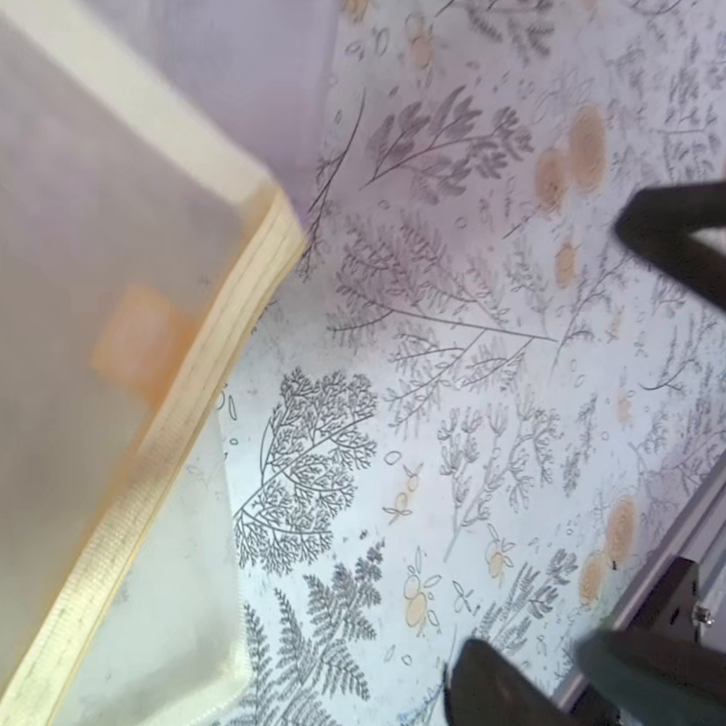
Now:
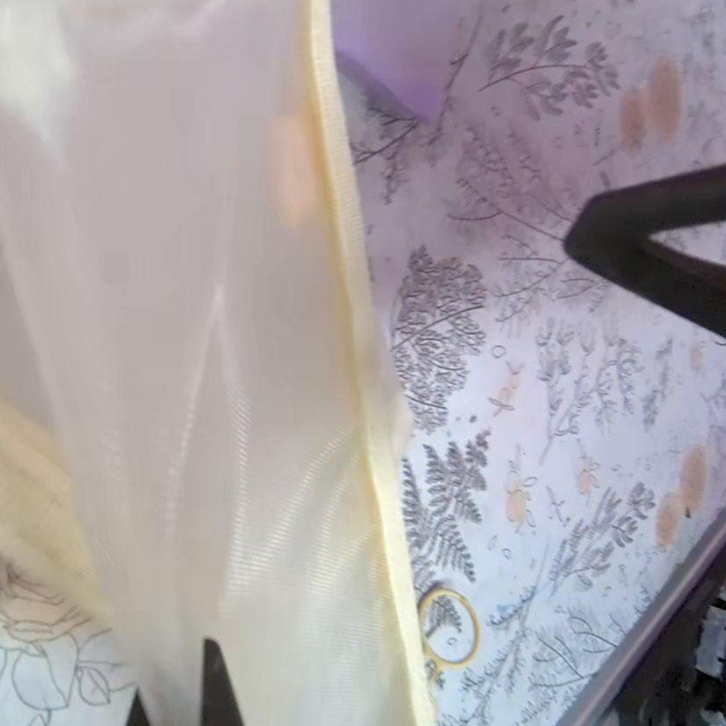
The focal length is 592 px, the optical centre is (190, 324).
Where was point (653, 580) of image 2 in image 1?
[576, 641]
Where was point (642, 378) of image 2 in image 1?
[562, 444]
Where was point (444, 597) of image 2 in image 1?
[333, 725]
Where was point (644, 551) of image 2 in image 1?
[566, 615]
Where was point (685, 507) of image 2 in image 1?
[611, 560]
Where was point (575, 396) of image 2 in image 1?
[485, 481]
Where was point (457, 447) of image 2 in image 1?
[345, 568]
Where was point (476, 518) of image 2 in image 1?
[369, 634]
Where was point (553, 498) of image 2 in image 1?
[460, 590]
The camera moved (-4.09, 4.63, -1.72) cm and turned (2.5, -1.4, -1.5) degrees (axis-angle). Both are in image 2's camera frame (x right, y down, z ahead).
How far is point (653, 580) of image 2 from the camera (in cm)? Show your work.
In image 1: (576, 641)
Lens distortion: small, but non-square pixels can throw off triangulation
Estimated depth: about 31.2 cm
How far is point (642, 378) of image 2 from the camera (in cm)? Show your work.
In image 1: (562, 444)
Lens distortion: small, but non-square pixels can throw off triangulation
Estimated depth: about 29.6 cm
